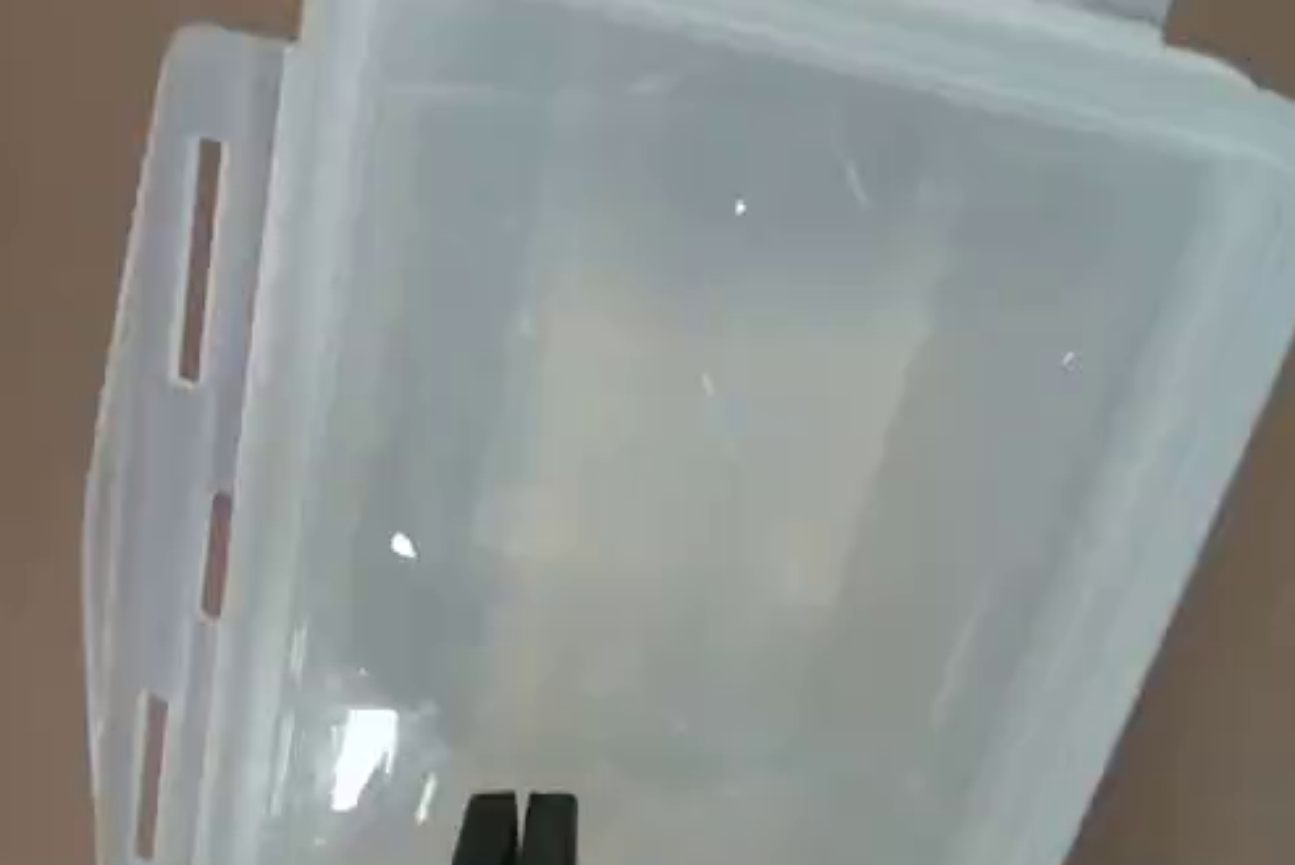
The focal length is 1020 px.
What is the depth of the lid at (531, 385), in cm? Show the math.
True size ~ 28.2 cm
Edges: (116, 336), (1229, 468)
Size in pixels = sqrt((1229 - 116)**2 + (468 - 336)**2) = 1121 px
Distance from the camera = focal length * true size / size in pixels = 1020 * 28.2 / 1121 = 25.7 cm
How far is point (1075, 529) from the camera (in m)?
0.255
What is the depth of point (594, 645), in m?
0.267
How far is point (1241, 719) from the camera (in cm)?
30.6
